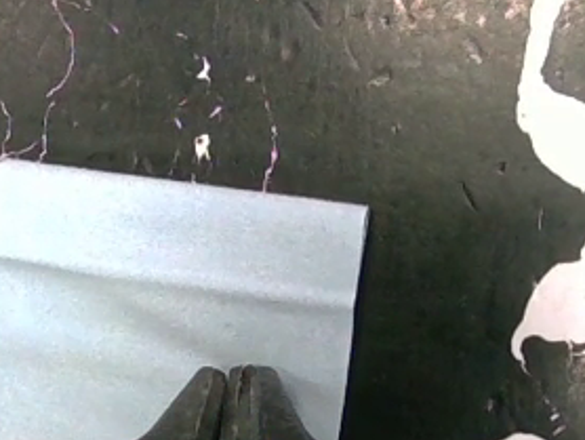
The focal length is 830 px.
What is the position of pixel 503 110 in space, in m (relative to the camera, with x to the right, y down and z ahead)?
(0.035, -0.018, 0.138)

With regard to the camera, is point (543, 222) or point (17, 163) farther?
point (17, 163)

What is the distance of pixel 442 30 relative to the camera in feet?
0.46

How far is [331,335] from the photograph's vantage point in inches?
5.75

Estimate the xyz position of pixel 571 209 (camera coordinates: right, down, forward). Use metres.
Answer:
(0.045, -0.002, 0.137)

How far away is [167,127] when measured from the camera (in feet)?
0.50

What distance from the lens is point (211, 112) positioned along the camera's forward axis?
15.1cm

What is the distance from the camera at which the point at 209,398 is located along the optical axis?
12.1 centimetres

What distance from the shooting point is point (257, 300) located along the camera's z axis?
0.15m

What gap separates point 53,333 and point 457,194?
81 millimetres

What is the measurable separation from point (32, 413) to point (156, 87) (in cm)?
6.9

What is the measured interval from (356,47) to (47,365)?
0.08 metres

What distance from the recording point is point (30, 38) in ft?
0.52

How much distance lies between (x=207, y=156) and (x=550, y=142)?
59mm

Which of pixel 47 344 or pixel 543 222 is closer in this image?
pixel 543 222

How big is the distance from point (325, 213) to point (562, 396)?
0.05m

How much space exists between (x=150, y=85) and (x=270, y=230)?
3.5 cm

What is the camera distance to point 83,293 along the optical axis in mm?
157

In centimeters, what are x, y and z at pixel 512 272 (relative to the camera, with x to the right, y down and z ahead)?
(3.7, 0.9, 13.9)

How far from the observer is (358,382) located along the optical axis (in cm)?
14.7
